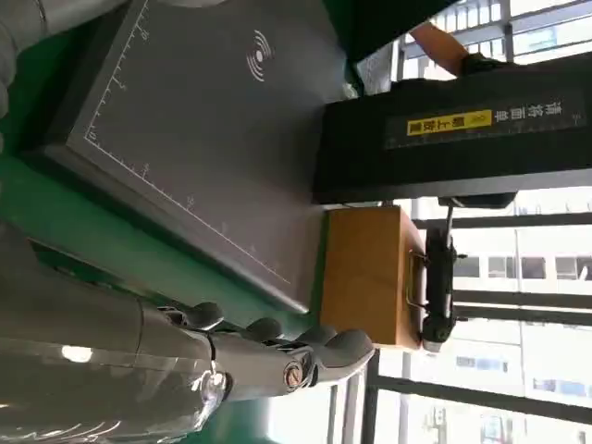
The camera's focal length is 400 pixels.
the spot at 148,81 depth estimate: 285 mm
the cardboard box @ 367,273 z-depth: 598 mm
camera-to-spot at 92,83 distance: 245 mm
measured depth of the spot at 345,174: 520 mm
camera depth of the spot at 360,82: 794 mm
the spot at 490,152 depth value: 453 mm
